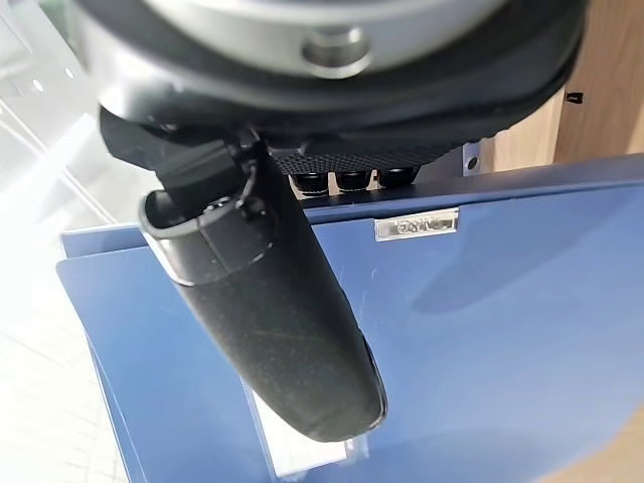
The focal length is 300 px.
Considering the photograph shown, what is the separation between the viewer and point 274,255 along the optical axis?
0.203 feet

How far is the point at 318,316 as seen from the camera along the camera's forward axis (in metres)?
0.071

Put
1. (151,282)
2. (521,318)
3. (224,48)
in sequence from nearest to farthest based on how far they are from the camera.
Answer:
(224,48) < (151,282) < (521,318)

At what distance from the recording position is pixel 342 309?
7.6cm

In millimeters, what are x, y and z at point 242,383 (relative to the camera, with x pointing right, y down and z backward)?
(-35, 58, -134)

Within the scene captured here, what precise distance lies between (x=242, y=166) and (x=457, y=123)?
0.042m

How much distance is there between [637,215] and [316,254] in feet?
0.451

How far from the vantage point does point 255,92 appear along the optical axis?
0.159 feet

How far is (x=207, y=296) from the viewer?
6.3 cm

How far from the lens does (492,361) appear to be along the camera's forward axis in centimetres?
14.2

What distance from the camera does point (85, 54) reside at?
1.85 inches

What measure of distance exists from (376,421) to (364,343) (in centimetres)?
2.5

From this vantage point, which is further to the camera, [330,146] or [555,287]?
[555,287]

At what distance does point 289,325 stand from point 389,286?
0.209 ft

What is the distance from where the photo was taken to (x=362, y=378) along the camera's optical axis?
0.082 metres

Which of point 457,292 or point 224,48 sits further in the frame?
point 457,292

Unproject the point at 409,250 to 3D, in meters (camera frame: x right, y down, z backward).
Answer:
(0.034, 0.000, -0.116)

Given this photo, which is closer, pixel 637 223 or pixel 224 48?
pixel 224 48

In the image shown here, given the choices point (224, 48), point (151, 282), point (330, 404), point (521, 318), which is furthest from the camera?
point (521, 318)

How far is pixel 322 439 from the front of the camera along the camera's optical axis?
0.282ft

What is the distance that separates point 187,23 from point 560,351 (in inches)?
7.27

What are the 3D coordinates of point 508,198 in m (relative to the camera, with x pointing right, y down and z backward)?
(0.068, -0.019, -0.111)

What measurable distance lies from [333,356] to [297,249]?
0.029m
